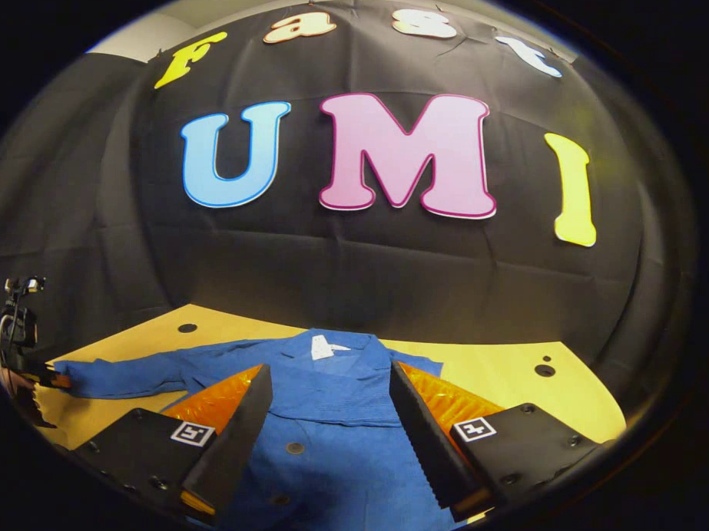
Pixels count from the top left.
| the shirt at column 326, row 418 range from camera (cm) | 27.7 |
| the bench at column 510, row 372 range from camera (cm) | 39.8 |
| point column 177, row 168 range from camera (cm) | 50.6 |
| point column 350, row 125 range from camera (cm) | 45.0 |
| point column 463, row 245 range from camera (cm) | 47.9 |
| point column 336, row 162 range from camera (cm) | 47.8 |
